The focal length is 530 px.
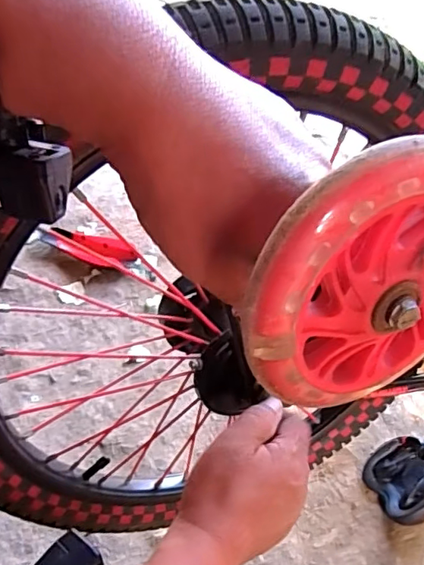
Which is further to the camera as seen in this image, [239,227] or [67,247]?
[67,247]

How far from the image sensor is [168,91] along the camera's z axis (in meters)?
0.201

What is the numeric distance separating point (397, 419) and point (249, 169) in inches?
32.16

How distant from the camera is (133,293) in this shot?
1.193m

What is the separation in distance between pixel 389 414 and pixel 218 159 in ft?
2.709

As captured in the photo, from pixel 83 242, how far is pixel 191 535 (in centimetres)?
102.1

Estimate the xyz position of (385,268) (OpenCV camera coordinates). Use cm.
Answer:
(6.0, -0.5, 18.1)

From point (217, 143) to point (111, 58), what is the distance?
0.045 meters

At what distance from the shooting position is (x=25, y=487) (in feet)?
1.461

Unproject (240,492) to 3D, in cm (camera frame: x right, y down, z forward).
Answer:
(1.8, 13.5, 32.5)

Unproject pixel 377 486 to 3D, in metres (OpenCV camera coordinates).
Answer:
(0.265, 0.326, 0.794)

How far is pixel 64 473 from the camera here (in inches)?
19.10

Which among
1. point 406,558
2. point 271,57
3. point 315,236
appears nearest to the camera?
point 315,236

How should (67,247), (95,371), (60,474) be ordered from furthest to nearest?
(67,247) → (95,371) → (60,474)

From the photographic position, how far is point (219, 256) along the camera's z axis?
0.230 metres

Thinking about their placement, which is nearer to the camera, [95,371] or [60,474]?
[60,474]

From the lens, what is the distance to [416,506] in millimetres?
737

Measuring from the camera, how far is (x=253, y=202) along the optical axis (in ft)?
0.706

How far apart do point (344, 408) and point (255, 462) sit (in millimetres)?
280

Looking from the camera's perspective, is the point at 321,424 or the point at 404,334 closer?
the point at 404,334

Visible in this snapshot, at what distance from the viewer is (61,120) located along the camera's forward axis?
206 millimetres

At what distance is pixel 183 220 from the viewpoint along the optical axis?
22.3 cm

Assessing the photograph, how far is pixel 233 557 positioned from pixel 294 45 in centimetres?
30.9
